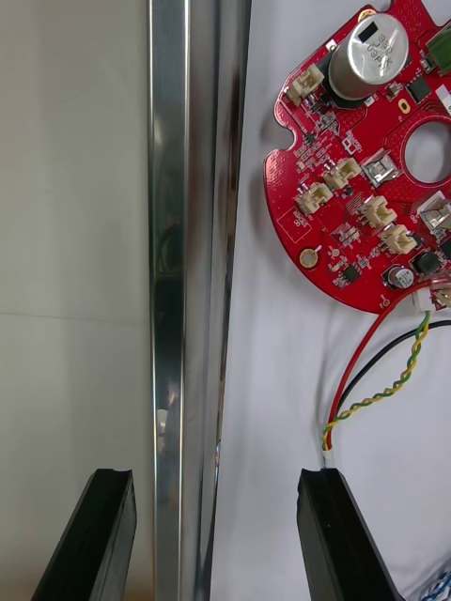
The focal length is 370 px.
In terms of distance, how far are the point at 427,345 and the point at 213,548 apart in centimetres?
14.0

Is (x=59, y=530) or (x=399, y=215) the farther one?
(x=59, y=530)

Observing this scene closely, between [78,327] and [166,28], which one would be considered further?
[78,327]

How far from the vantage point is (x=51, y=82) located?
12.2 cm

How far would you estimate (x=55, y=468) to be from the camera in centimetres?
17.6

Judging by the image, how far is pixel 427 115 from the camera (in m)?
0.109

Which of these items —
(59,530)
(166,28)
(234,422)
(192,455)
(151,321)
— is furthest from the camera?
(59,530)

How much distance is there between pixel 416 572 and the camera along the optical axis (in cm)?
17.8

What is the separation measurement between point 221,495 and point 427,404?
0.322ft

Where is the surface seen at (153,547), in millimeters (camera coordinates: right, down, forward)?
(-25, 97, 144)

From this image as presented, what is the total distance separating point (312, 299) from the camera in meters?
0.137

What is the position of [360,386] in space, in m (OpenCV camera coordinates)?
(0.057, 0.034, 0.147)

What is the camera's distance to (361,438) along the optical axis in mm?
155

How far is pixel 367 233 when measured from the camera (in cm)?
11.6

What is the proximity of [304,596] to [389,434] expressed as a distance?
0.106 meters

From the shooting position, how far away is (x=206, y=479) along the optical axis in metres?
0.155

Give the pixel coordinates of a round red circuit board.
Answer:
[375,187]
